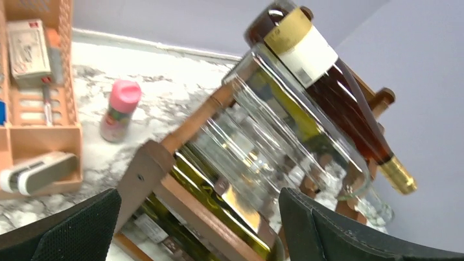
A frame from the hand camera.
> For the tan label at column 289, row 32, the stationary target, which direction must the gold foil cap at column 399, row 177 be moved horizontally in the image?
left
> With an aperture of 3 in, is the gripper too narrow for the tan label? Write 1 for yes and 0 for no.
0
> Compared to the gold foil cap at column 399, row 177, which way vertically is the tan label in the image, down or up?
up
